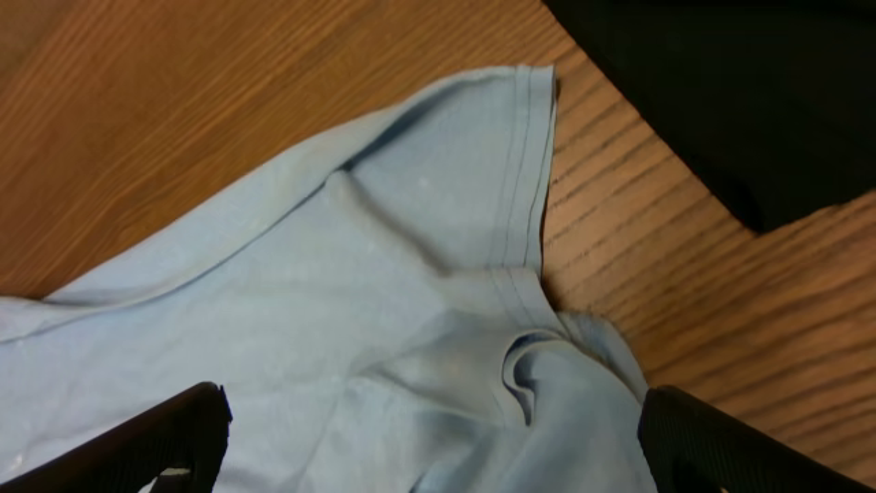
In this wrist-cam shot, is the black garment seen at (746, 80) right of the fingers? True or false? True
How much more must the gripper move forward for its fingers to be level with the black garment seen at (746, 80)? 102 millimeters
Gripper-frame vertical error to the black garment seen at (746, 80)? 59 millimeters up
